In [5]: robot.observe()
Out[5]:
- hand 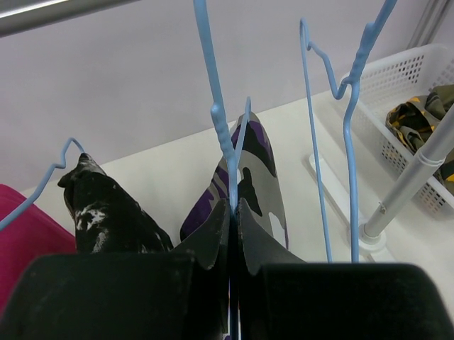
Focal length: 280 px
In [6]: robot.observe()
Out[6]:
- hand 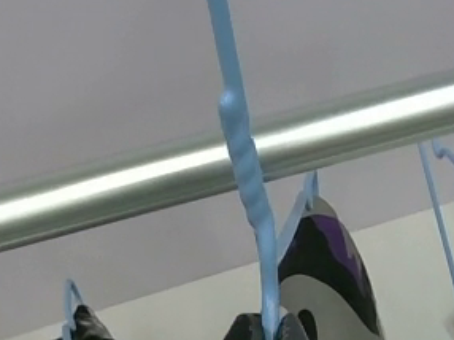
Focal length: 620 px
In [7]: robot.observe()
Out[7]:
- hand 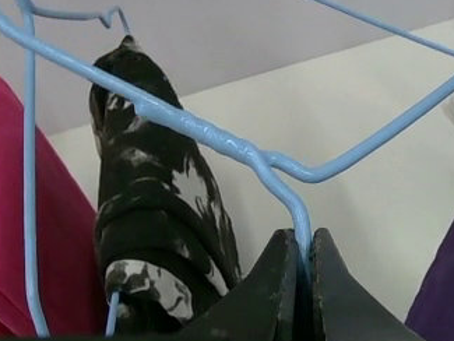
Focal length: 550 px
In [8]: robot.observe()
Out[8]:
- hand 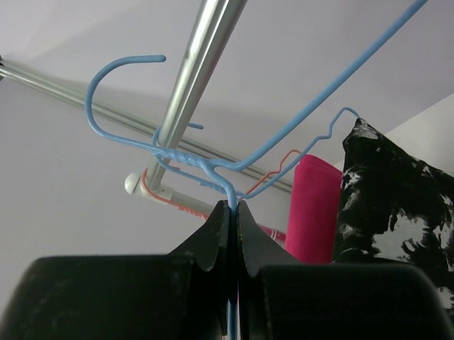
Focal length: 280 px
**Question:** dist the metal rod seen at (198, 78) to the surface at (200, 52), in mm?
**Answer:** 20

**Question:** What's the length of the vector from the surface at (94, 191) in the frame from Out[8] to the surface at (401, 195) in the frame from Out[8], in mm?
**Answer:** 680

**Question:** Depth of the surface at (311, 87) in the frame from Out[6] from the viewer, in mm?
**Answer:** 628

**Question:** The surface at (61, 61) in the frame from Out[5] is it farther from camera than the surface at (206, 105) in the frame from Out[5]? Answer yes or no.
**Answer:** No

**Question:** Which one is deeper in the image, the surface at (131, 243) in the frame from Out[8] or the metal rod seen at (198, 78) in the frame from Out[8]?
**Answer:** surface at (131, 243) in the frame from Out[8]

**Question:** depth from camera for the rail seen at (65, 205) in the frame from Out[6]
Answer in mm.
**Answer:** 185

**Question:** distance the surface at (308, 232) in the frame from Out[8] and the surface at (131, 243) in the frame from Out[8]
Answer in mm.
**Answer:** 491

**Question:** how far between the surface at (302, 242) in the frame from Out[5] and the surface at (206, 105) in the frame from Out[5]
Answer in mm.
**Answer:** 341

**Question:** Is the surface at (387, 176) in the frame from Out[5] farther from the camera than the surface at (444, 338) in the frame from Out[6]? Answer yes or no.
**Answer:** No

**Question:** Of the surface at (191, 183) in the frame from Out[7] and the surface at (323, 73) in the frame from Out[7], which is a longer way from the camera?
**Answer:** surface at (323, 73) in the frame from Out[7]

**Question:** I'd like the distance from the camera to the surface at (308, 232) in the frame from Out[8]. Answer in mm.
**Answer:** 374

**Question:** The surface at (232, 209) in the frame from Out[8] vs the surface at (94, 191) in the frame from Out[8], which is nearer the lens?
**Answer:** surface at (232, 209) in the frame from Out[8]

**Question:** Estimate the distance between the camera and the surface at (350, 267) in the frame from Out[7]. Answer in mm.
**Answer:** 549

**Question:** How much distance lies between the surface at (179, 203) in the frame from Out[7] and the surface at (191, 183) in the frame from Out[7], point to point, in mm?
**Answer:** 42

